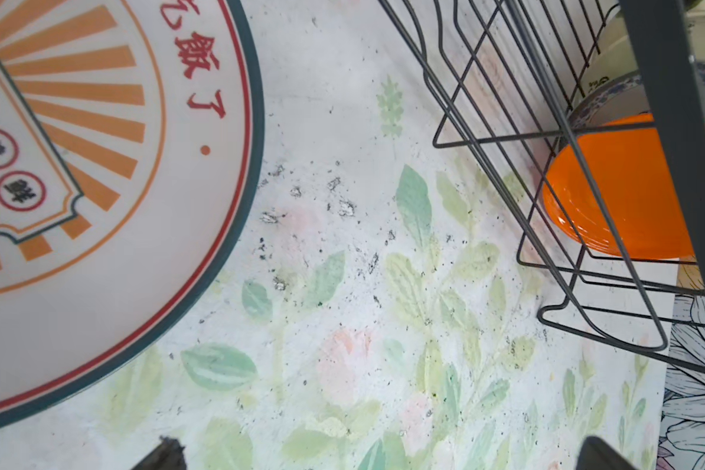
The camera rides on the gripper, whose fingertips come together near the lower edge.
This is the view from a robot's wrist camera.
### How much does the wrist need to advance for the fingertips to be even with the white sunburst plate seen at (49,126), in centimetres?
6.5 cm

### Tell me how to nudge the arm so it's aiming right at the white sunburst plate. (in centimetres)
left: 10.2 cm, then up: 6.1 cm

